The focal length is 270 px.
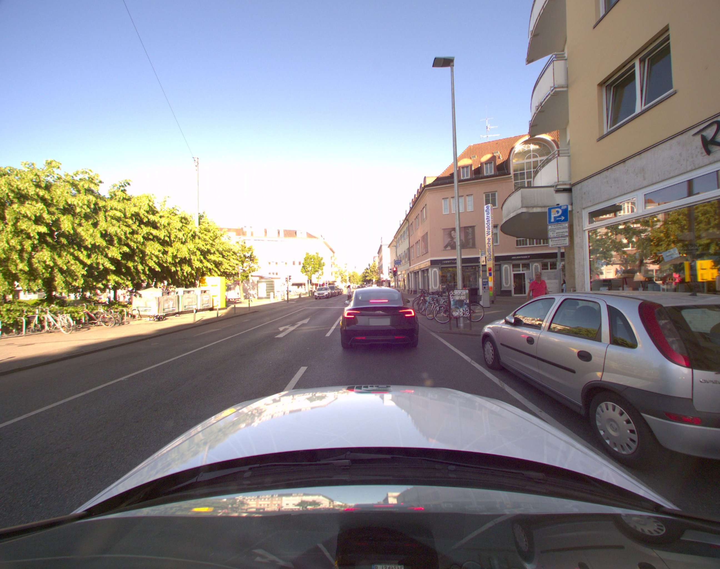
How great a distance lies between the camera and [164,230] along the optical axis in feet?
50.7

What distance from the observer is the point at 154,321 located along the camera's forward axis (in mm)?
13555

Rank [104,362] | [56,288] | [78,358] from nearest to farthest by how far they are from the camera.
[104,362] → [78,358] → [56,288]

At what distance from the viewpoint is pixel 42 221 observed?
1040 centimetres

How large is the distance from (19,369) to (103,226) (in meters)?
8.44

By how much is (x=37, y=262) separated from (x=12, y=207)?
2.04 metres

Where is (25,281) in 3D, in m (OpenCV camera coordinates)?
(-12.46, -0.05, 9.88)

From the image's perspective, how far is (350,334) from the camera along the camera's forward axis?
579 cm

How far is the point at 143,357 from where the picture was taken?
6.57m

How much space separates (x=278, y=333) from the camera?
344 inches

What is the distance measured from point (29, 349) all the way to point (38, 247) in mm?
5076

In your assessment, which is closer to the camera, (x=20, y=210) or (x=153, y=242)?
(x=20, y=210)

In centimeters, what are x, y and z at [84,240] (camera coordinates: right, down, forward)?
(-1185, -177, 1139)

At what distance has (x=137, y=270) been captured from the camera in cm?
1455

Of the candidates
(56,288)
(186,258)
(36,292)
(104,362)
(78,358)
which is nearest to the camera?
(104,362)

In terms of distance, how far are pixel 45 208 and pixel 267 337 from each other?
10.1 metres

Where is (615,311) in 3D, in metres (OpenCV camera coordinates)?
(2.30, 0.26, 2.47)

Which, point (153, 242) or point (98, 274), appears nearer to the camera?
point (98, 274)

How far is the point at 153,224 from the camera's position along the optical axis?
15.0 m

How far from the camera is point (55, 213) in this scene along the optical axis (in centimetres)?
1065

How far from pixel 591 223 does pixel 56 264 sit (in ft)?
59.6

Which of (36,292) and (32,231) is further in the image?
(36,292)

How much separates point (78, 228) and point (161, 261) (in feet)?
12.8
